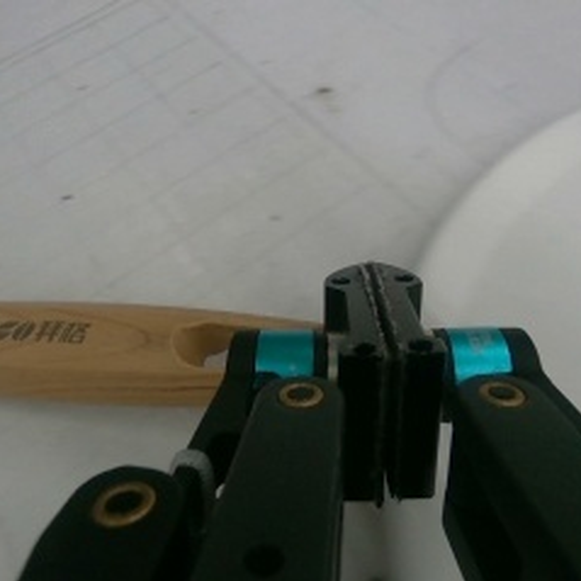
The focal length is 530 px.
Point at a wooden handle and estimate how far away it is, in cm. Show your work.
Location: (103, 353)
Opposite edges: (69, 398), (74, 306)
Apparent size = √((74 − 69)² + (398 − 306)²) = 92 px
Real size ≈ 2.0 cm
Distance = focal length × real size / apparent size = 530 × 2.0 / 92 = 11.5 cm
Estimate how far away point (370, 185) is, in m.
0.151
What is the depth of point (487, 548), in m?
0.065
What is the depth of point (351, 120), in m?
0.166
